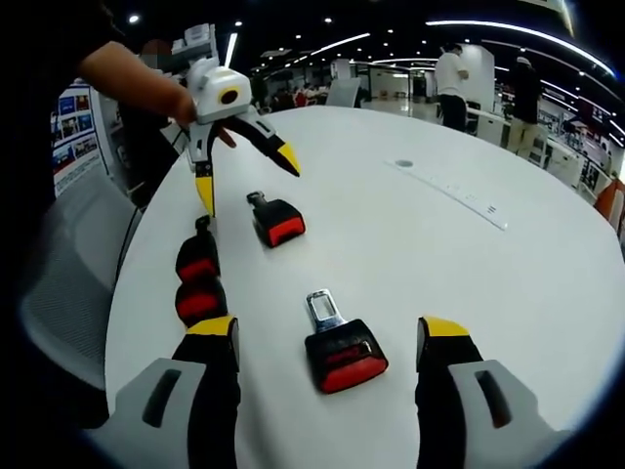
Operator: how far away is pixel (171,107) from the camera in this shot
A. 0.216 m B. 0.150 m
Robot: A.
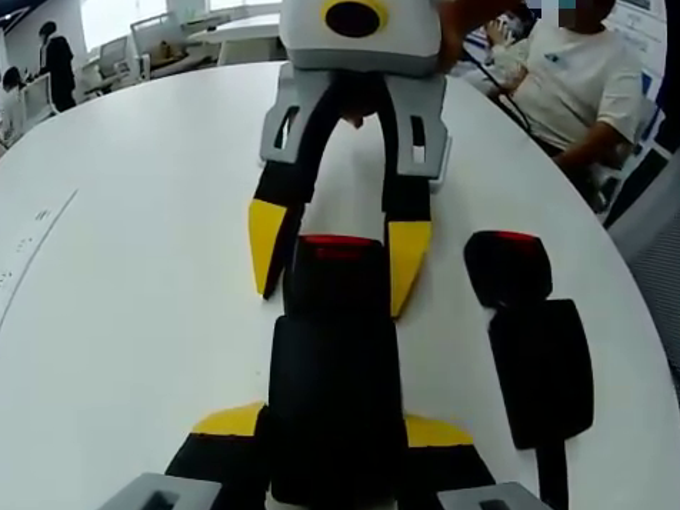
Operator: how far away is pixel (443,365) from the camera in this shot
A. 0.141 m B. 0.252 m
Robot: A.
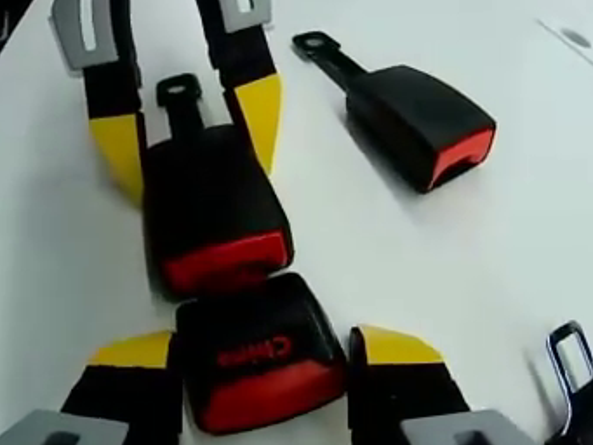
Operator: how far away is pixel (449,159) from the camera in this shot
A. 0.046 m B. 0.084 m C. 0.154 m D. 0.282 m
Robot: C.
